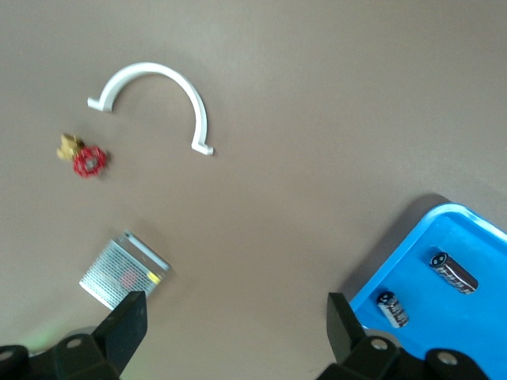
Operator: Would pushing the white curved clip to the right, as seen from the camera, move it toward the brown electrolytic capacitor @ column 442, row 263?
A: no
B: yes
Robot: B
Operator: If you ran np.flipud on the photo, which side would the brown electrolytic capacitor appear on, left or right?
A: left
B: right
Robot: B
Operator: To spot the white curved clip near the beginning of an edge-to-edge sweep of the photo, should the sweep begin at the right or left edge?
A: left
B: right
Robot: A
